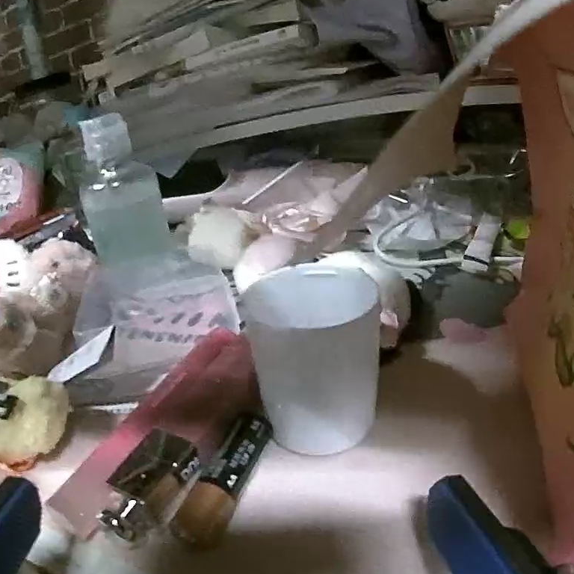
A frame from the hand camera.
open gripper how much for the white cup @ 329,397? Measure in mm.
38mm
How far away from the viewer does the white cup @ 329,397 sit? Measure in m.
0.136m
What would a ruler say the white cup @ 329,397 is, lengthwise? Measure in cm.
6.2cm
